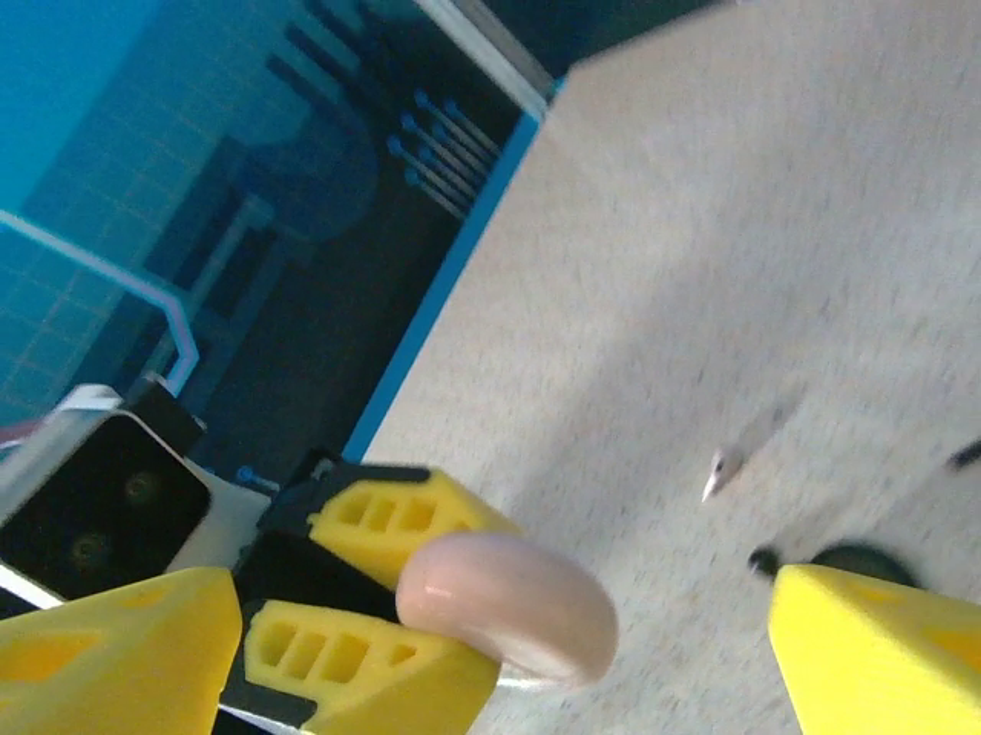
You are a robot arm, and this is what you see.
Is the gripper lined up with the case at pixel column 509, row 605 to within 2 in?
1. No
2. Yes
2
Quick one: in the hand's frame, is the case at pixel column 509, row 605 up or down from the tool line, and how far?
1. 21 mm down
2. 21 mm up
1
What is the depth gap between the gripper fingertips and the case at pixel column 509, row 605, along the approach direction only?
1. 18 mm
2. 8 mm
1
